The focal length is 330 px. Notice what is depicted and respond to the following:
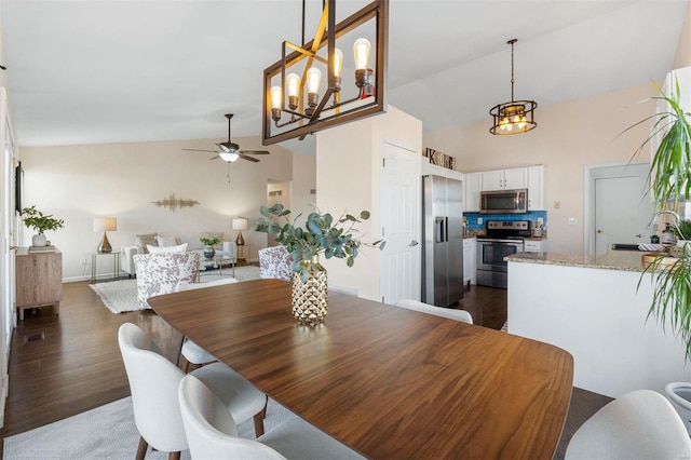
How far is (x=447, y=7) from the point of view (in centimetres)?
283

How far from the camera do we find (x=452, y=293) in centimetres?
460

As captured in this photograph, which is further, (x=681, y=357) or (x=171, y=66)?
(x=171, y=66)

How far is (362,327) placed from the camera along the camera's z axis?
1369mm

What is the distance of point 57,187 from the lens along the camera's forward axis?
618 cm

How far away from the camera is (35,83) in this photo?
328 centimetres

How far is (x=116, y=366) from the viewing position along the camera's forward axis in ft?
8.75

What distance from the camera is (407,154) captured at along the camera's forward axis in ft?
12.8

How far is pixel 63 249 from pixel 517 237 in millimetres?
8301

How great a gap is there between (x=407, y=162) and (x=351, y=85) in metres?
1.55

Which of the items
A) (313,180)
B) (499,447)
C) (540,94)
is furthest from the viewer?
(313,180)

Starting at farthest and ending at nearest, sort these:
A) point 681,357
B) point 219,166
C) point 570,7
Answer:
point 219,166 → point 570,7 → point 681,357

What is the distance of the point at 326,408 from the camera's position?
785 mm

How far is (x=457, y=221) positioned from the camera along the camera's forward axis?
4.79 metres

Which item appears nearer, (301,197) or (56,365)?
(56,365)

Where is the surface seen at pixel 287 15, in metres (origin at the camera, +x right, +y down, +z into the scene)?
(-0.46, -1.72, 2.66)

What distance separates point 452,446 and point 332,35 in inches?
57.3

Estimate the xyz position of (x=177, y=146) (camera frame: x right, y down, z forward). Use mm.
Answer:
(-3840, -1914, 7590)

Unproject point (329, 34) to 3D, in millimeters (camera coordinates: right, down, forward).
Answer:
(-65, -818, 1386)

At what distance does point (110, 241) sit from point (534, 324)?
7543 millimetres

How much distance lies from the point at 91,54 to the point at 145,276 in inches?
98.4

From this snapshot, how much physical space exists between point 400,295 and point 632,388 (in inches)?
80.6
